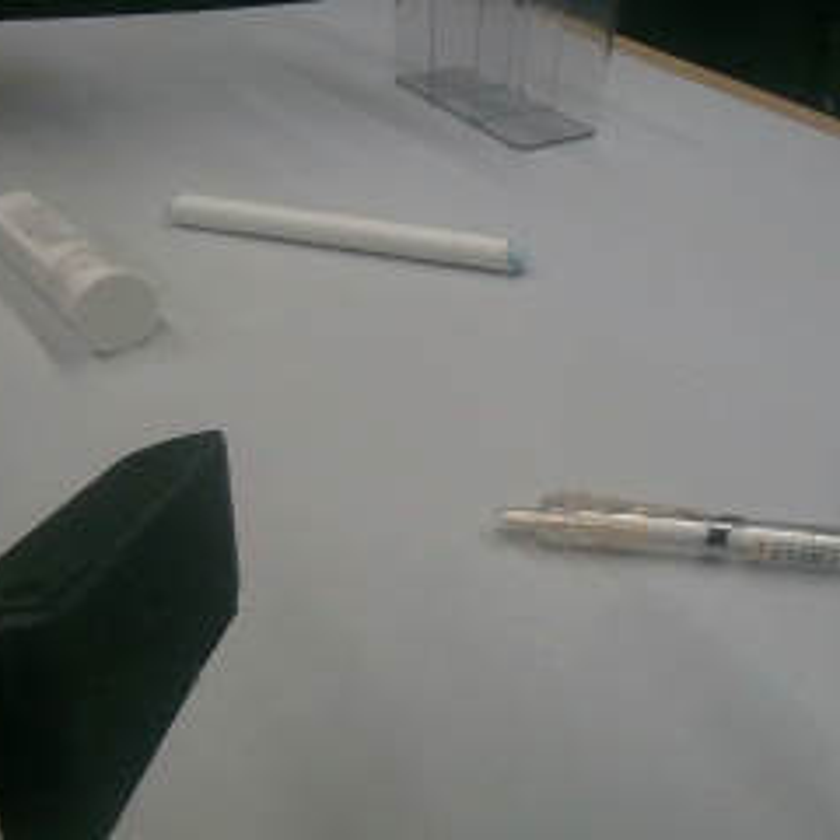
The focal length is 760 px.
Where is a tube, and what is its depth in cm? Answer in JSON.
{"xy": [71, 271], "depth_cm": 23.5}
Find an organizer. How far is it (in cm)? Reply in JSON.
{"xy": [505, 61], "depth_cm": 39.9}
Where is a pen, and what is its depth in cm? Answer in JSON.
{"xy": [677, 530], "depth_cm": 19.8}
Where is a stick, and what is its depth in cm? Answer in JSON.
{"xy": [348, 229], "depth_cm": 30.0}
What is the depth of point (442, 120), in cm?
42.4
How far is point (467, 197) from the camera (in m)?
0.353
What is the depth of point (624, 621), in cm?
18.3
